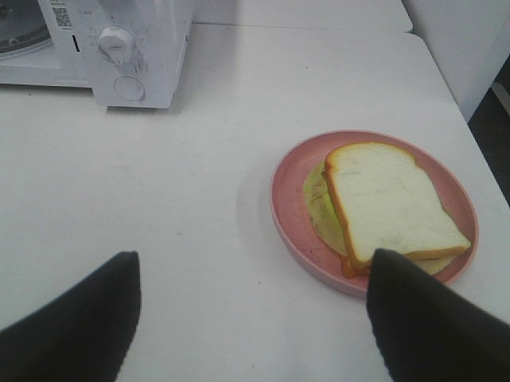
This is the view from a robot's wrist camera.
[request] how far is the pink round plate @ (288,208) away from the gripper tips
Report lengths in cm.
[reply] ~30.7 centimetres
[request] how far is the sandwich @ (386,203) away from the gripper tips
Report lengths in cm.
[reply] ~29.0 centimetres
